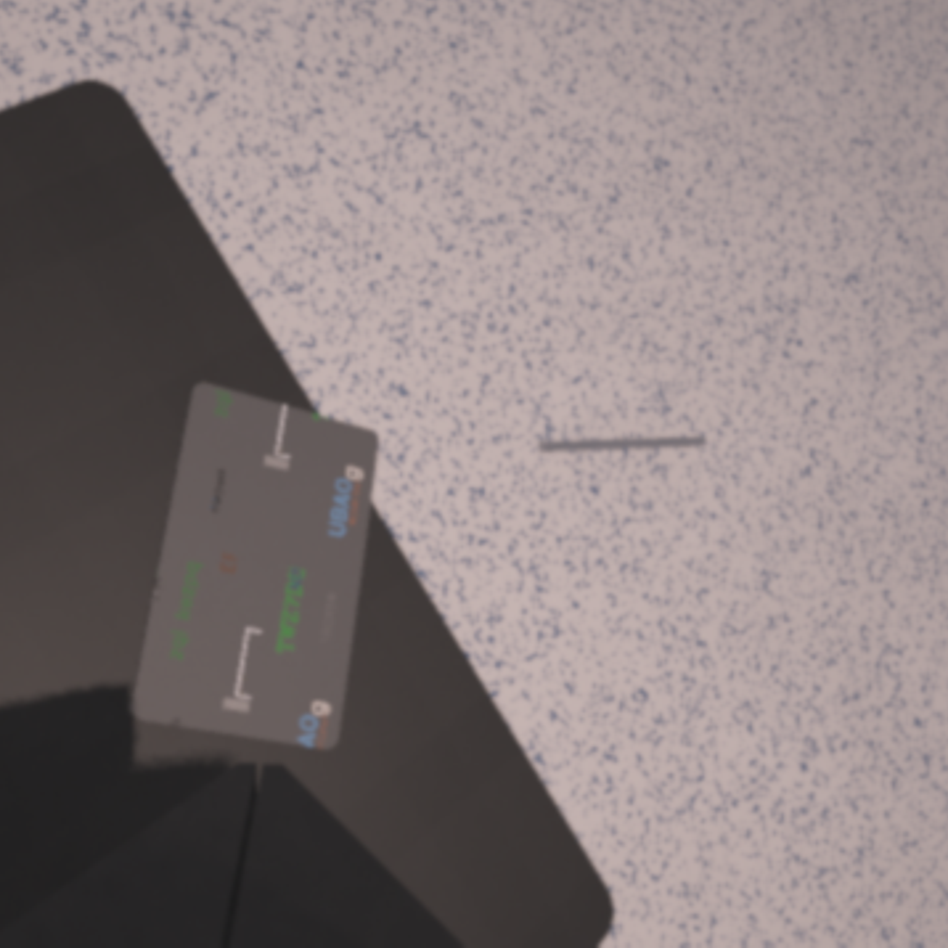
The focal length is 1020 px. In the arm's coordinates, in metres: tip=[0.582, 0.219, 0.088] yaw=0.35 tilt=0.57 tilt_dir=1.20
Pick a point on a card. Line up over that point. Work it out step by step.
Card: at (258, 573)
Going straight down, the gripper lands at: (141, 760)
Error right in the image ≈ 0.027 m
Error up in the image ≈ 0.045 m
Image right, in the arm's axes = (cos(yaw), sin(yaw)) = (cos(0.35), sin(0.35)) = (0.939, 0.343)
Image up, in the arm's axes = (-sin(yaw), cos(yaw)) = (-0.343, 0.939)
Move = error right · image right + error up · image up = 0.027 · (0.939, 0.343) + 0.045 · (-0.343, 0.939) = (0.010, 0.052) m
New position = tip + move = (0.582, 0.219) + (0.010, 0.052) = (0.592, 0.271) m
Distance to move = √(0.010² + 0.052²) = 0.053 m
Lined up to begin with (within 0.02 m)? 0.053 ≥ 0.02, so no
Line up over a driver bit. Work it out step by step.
Driver bit: at (623, 443)
Going straight down, the gripper lands at: (141, 760)
Error right in the image ≈ 0.144 m
Error up in the image ≈ 0.092 m
Image right, in the arm's axes = (cos(yaw), sin(yaw)) = (cos(0.35), sin(0.35)) = (0.939, 0.343)
Image up, in the arm's axes = (-sin(yaw), cos(yaw)) = (-0.343, 0.939)
Move = error right · image right + error up · image up = 0.144 · (0.939, 0.343) + 0.092 · (-0.343, 0.939) = (0.104, 0.136) m
New position = tip + move = (0.582, 0.219) + (0.104, 0.136) = (0.686, 0.355) m
Distance to move = √(0.104² + 0.136²) = 0.171 m
Lined up to begin with (within 0.02 m)? 0.171 ≥ 0.02, so no
